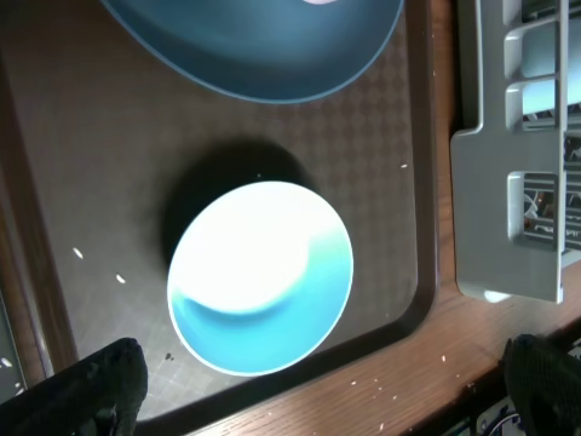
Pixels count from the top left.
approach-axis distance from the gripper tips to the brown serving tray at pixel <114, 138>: 15 cm
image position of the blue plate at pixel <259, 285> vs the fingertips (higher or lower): Higher
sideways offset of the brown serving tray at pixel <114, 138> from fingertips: Left 12 cm
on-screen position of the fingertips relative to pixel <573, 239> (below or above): Below
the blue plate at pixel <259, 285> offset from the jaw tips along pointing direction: 16 cm
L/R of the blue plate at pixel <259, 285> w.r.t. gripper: Left
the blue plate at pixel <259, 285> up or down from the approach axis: Down
